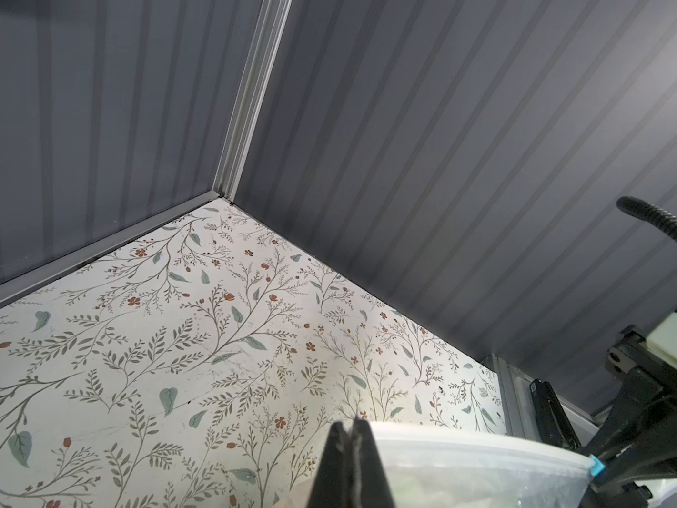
the point at (14, 351) distance to camera - 34.0 centimeters.
the point at (14, 351) to the point at (508, 250) dist - 74.5 centimeters.
the point at (435, 404) camera depth - 54.4 centimeters.
depth at the point at (222, 489) - 33.2 centimeters.
camera-to-point at (195, 148) distance - 61.4 centimeters.
distance between the point at (586, 167) and the point at (575, 111) - 9.2 centimeters.
